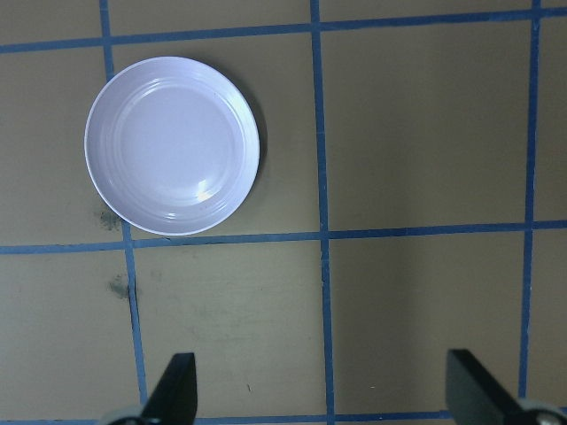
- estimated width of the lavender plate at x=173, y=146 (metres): 0.200
